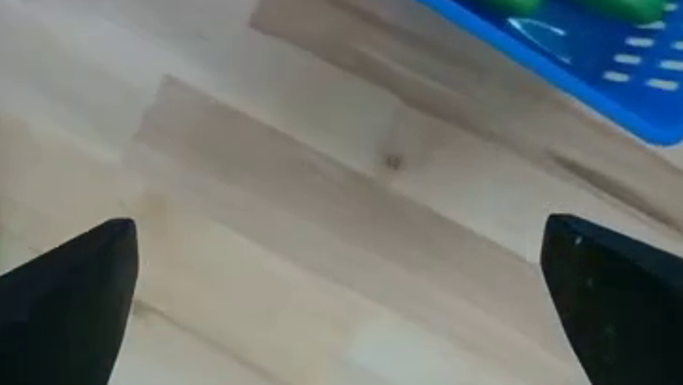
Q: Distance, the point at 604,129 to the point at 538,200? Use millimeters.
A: 36
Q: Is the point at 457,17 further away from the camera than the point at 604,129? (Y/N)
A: N
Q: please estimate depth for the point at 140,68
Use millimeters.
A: 230
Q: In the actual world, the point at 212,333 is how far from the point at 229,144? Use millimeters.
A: 78
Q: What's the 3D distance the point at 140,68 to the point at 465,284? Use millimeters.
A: 152
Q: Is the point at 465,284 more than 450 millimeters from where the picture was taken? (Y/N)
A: N
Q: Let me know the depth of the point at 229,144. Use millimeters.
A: 237
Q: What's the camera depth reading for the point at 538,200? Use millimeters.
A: 244
